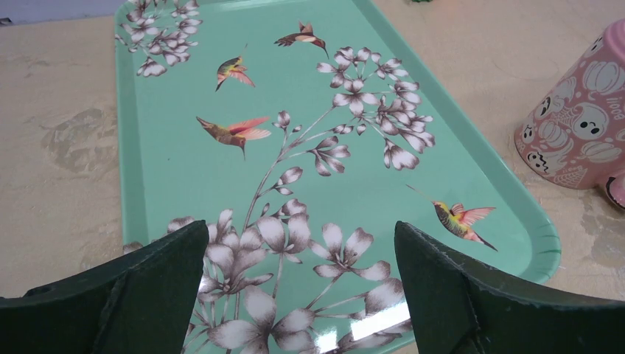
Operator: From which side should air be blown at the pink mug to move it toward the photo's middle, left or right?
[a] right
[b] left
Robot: a
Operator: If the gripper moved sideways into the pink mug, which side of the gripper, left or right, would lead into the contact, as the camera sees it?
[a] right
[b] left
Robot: a
